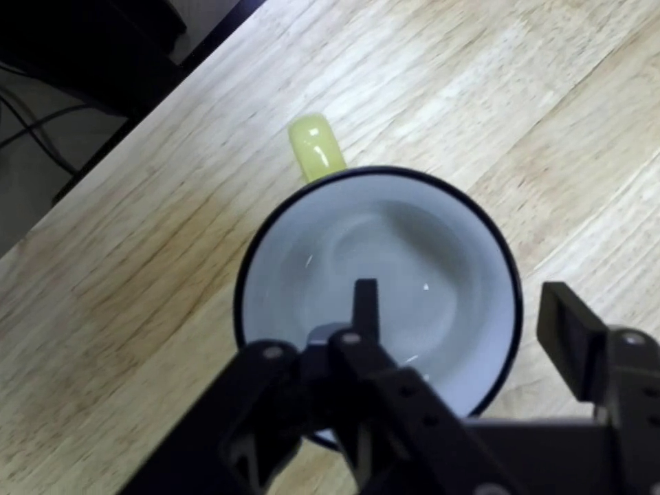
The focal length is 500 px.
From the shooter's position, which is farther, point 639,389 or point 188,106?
point 188,106

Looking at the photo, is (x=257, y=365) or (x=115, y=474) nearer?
(x=257, y=365)

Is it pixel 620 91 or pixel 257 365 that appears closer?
pixel 257 365

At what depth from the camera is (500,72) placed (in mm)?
247

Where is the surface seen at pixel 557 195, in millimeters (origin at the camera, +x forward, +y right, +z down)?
(244, 114, -26)

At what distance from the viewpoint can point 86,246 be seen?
0.860 ft

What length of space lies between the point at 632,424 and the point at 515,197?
0.177 metres

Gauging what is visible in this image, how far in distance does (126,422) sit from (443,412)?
21.8 centimetres

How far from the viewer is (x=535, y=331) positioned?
0.804ft

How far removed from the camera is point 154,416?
25.9 centimetres

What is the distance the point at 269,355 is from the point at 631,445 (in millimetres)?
73

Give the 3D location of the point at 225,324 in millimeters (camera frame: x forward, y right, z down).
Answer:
(257, -52, 39)

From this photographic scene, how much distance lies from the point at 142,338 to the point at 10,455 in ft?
0.287

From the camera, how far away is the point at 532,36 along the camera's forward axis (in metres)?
0.246

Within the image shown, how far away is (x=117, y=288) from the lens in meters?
0.261

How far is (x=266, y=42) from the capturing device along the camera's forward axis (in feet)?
0.840

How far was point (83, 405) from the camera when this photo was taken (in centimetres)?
26.2

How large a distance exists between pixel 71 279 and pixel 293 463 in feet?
0.472

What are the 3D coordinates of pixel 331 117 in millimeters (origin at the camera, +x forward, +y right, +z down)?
(253, 1, -65)

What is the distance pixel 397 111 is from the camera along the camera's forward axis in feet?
0.822

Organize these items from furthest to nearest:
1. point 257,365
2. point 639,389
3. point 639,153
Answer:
point 639,153 → point 257,365 → point 639,389

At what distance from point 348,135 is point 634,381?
0.608ft

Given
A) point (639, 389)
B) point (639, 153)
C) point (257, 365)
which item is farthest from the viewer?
point (639, 153)
